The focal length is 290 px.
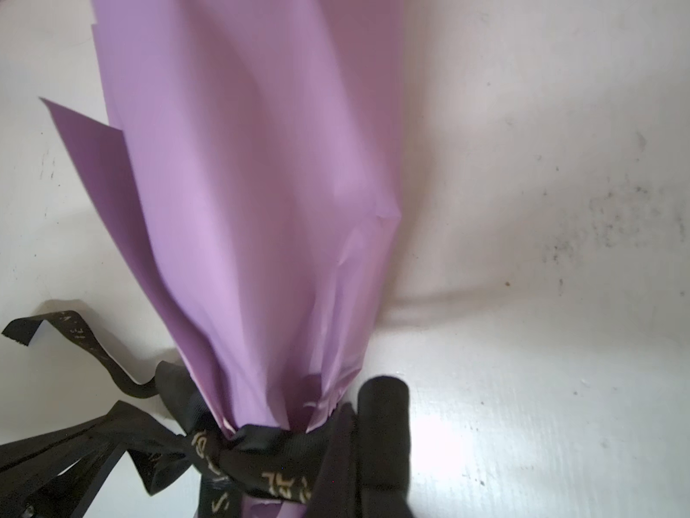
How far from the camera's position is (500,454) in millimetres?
146

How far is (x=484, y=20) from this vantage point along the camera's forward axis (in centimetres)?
15.4

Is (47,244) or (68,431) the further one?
(47,244)

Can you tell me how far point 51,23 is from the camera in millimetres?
364

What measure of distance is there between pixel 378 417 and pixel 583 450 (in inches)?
4.83

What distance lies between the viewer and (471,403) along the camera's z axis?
15.3 cm

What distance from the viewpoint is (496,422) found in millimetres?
147

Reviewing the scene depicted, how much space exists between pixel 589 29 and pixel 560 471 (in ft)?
0.659

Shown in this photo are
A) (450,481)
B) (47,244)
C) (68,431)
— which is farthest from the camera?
(47,244)

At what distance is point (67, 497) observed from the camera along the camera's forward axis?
20.8cm

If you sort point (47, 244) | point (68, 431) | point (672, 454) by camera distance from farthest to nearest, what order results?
point (47, 244) → point (68, 431) → point (672, 454)

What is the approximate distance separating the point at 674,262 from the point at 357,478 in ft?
0.515

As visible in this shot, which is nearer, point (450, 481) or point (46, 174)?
point (450, 481)

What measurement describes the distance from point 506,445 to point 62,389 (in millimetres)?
417

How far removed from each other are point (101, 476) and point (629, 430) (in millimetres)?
318

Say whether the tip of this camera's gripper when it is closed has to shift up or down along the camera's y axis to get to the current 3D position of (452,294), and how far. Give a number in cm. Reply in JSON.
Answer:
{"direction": "up", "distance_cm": 3.0}

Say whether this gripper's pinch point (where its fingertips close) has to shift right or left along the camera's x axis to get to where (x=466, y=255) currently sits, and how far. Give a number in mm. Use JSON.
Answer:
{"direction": "right", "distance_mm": 63}

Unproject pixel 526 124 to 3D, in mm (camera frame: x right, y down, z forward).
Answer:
(94, -65, 144)

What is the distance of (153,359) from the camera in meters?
0.261

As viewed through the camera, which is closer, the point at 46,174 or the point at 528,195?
the point at 528,195

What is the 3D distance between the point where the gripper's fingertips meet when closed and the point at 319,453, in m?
0.042

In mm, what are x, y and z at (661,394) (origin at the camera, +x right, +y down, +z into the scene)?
(137, 55, 120)

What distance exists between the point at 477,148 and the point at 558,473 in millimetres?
156

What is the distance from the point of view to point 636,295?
0.125 metres

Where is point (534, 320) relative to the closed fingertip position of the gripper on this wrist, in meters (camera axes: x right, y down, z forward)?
(0.091, -0.020, 0.046)

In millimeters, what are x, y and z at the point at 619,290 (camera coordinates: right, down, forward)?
(126, 14, 127)

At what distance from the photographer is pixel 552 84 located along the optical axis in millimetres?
140
